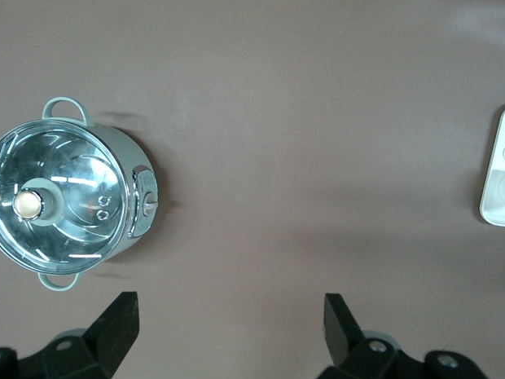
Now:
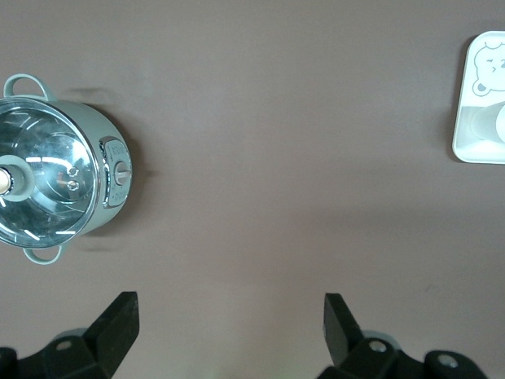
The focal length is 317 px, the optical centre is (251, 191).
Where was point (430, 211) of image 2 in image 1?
[452, 269]
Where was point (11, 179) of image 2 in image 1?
[42, 204]
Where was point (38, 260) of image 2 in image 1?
[52, 286]
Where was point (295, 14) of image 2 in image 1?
[336, 64]
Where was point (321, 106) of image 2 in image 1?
[353, 155]
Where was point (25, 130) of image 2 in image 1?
[54, 148]
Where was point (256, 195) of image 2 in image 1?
[279, 236]
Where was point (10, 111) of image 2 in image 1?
[46, 132]
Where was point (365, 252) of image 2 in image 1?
[383, 304]
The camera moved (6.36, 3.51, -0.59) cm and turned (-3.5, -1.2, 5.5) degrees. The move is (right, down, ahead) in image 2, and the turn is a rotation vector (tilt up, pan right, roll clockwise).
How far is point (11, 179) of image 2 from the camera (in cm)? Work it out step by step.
Match in image 1: (42, 204)
Lens distortion: small
Without the rotation = (42, 204) rotated by (3.5, 1.2, -5.5) degrees = (53, 204)
Disparity in x = 53 - 11 = 42 px
Pixels from centre = 53 - 251 = -198 px
Depth = (focal length × move right - pixels from centre × move ahead) / disparity = (317 × 6.36 - (-198) × (-0.59)) / 42 = (2016.12 - 116.82) / 42 = 1899.3 / 42 = 45.2 cm
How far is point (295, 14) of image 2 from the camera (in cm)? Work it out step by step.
Match in image 1: (336, 64)
Lens distortion: small
Without the rotation = (336, 64) rotated by (3.5, 1.2, -5.5) degrees = (332, 32)
Disparity in x = 332 - 295 = 37 px
Pixels from centre = 332 - 251 = 81 px
Depth = (focal length × move right - pixels from centre × move ahead) / disparity = (317 × 6.36 - 81 × (-0.59)) / 37 = (2016.12 - (-47.79)) / 37 = 2063.91 / 37 = 55.8 cm
